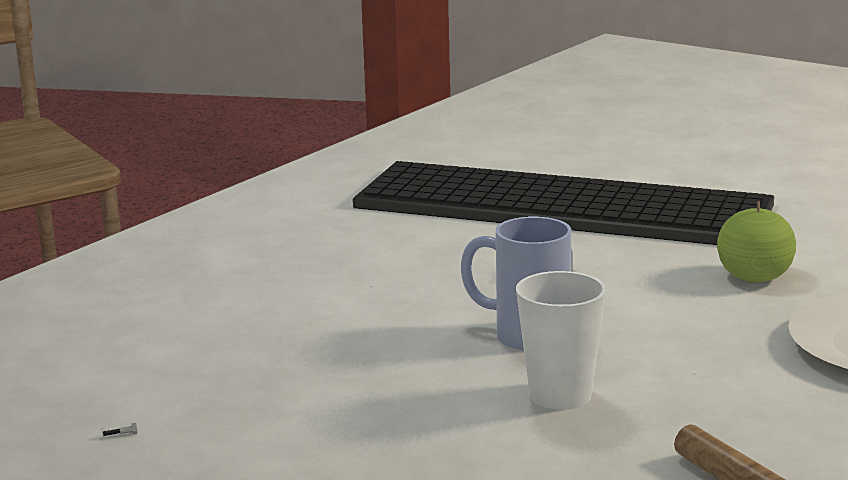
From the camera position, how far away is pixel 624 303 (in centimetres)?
146.6

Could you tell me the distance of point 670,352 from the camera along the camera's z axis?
1.366m

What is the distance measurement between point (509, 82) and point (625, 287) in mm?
733

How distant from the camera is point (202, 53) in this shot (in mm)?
4736

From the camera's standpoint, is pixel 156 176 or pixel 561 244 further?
pixel 156 176

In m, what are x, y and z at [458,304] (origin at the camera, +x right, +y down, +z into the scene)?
(0.032, 0.060, 1.475)

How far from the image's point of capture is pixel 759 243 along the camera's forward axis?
1465 mm

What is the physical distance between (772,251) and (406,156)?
557 millimetres

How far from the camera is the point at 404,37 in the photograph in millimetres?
3359

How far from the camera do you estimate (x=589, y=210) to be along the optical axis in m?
1.651

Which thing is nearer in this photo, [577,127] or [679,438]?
[679,438]

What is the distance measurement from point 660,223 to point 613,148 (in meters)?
0.295

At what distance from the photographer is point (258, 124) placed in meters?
4.482

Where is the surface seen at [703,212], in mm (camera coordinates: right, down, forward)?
(289, -28, 1637)

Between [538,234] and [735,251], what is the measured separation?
0.203 meters

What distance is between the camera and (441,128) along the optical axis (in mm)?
1991

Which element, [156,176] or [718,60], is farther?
[156,176]
